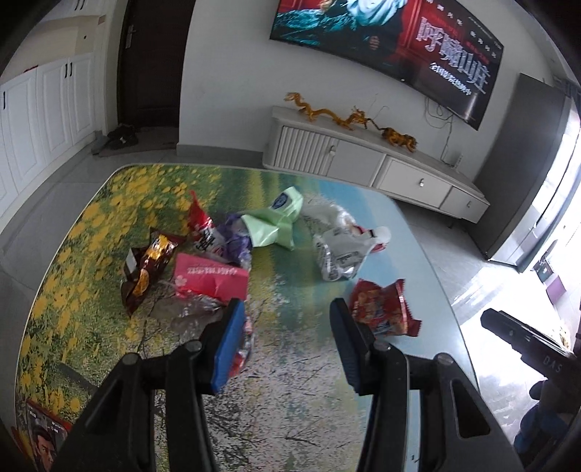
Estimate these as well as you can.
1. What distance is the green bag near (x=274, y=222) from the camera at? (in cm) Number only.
26
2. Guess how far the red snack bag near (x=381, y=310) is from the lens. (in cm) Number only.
21
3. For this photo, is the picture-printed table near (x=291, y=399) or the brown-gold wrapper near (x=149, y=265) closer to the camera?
picture-printed table
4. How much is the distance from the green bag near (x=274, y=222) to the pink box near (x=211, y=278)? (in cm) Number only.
11
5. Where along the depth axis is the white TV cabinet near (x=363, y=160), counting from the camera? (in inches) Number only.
43
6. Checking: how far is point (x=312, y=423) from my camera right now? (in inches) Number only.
6
